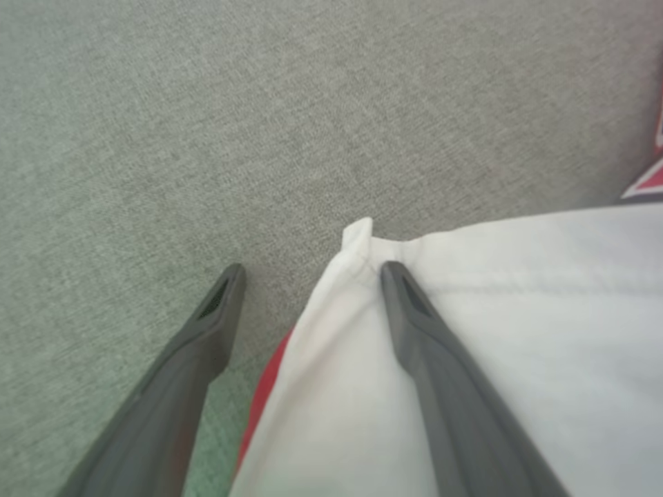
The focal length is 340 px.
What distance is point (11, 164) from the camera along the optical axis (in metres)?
0.112

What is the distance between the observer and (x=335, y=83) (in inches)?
4.86

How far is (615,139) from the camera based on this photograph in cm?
11.9

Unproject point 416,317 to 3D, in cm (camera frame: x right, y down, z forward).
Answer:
(2.1, 1.7, 8.4)

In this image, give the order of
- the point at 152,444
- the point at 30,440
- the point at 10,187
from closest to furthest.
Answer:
the point at 152,444 < the point at 30,440 < the point at 10,187

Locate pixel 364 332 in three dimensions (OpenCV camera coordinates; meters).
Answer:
(0.009, 0.024, 0.095)

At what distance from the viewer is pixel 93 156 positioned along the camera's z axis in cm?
11.3

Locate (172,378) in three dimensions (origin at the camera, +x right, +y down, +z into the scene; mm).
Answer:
(-33, 27, 66)

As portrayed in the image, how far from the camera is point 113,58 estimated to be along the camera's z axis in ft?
0.427

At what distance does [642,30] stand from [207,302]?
0.195 metres

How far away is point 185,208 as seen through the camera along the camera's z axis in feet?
0.350

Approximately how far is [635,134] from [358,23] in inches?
4.28

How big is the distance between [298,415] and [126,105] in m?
0.124

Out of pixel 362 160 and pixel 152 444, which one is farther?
pixel 362 160

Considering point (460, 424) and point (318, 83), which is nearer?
point (460, 424)

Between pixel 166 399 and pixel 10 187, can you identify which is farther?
pixel 10 187

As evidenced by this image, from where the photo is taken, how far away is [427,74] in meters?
0.125

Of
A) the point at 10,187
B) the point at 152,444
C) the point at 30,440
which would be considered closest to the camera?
the point at 152,444

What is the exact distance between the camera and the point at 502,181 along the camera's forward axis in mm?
113

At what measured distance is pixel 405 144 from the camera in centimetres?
11.6

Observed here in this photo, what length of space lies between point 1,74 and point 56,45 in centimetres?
2.7

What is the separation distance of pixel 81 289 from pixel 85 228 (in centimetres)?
2.1

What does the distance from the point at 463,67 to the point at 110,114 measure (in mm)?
132
